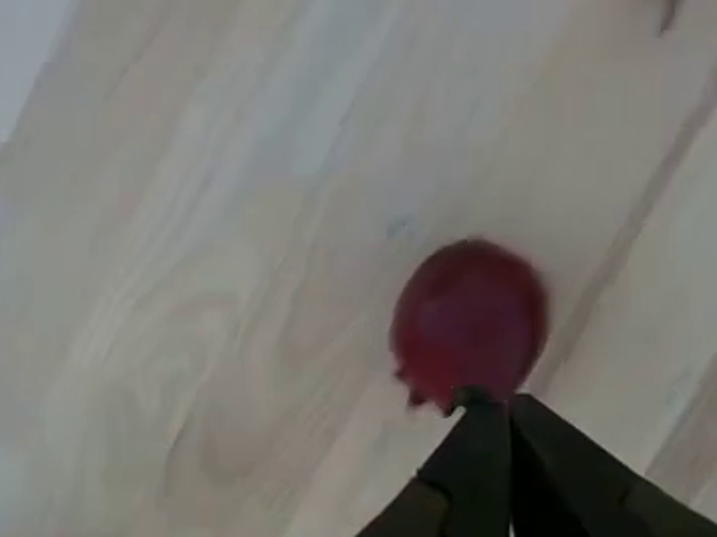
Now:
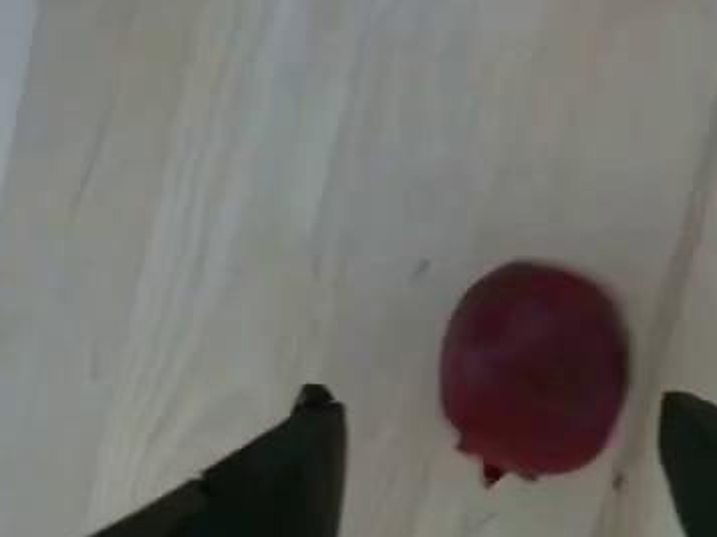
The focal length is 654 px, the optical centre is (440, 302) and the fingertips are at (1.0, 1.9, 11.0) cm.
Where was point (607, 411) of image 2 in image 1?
[519, 372]
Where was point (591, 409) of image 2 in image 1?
[507, 367]
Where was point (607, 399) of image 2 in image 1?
[520, 363]
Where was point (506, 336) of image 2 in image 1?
[455, 297]
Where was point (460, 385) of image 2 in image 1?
[410, 327]
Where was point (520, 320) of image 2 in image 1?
[469, 287]
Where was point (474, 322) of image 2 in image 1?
[433, 281]
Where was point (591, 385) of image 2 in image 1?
[511, 349]
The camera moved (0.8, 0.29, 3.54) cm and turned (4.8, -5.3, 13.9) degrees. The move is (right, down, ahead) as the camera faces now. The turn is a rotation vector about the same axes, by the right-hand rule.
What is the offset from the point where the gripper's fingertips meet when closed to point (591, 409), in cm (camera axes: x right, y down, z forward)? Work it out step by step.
Match in image 1: (507, 367)
Lens distortion: small
Corrected for the turn = (507, 367) rotated by (-4.8, 5.3, -13.9) degrees = (590, 398)
Shift in y = 398 - 409 = -11 px
Pixels from centre = 398 - 302 = 96 px
Depth = (focal length · move down - pixels from centre · move ahead) / shift = (654 · 0.29 - 96 · 3.54) / (-11) = (189.66 - 339.84) / (-11) = -150.18 / (-11) = 13.7 cm
Right of the camera = (x - centre x) · depth / focal length = (591 - 440) · 13.7 / 654 = 3.2 cm
Down from the camera = (y - centre y) · depth / focal length = (409 - 302) · 13.7 / 654 = 2.2 cm
From the fingertips = (right, down, depth) - fingertips = (3.2, 2.2, 13.7) - (1.0, 1.9, 11.0) = (2.2, 0.3, 2.7) cm
Between the fingers? no
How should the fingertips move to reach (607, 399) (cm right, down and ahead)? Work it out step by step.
Match in image 1: (520, 363)
Lens distortion: small
Corrected for the turn = (520, 363) rotated by (-4.8, 5.3, -13.9) degrees = (602, 391)
Shift in y = 391 - 399 = -8 px, too small to triangulate
Depth by eye ≈ 13.2 cm
Right of the camera = (x - centre x) · depth / focal length = (607 - 440) · 13.2 / 654 = 3.4 cm
Down from the camera = (y - centre y) · depth / focal length = (399 - 302) · 13.2 / 654 = 2.0 cm
From the fingertips = (right, down, depth) - fingertips = (3.4, 2.0, 13.2) - (1.0, 1.9, 11.0) = (2.4, 0.1, 2.2) cm
Between the fingers? no
